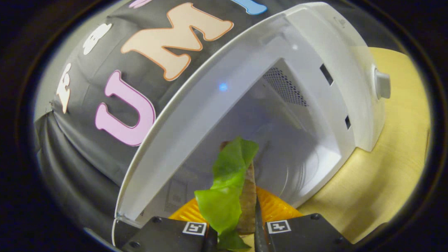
Compute the norm of the vector from the microwave @ (298, 75) to the spot at (333, 88).
4.7 cm

Find the distance between the spot at (162, 53) and the spot at (306, 168).
55.2 cm

What is the Euclidean distance between the spot at (160, 67) and the spot at (182, 127)?
44.5 cm

what depth is the spot at (138, 76) at
38.5 cm

Is the microwave @ (298, 75) farther from the camera than the spot at (125, 152)?
No

